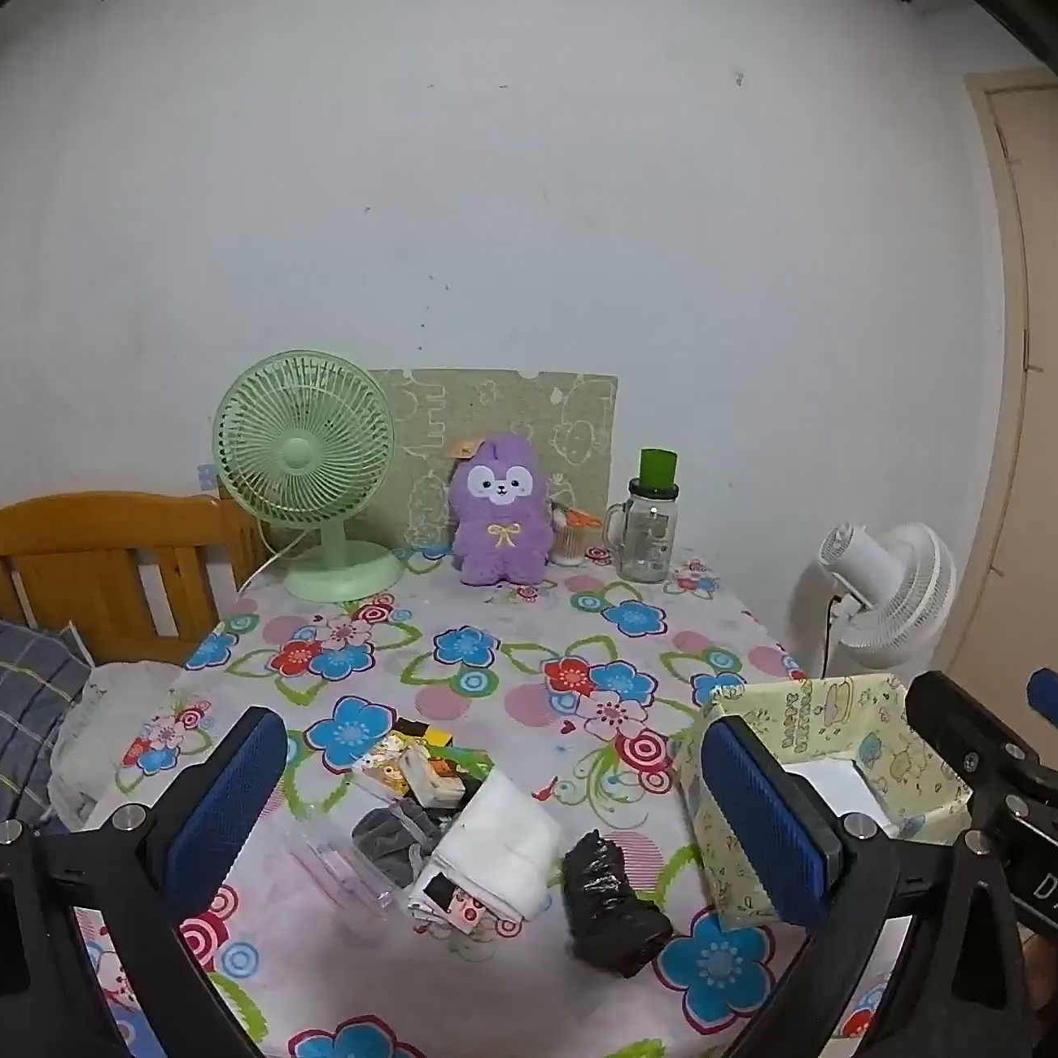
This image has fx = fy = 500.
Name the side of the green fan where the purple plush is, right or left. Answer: right
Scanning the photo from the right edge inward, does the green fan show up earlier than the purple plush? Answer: no
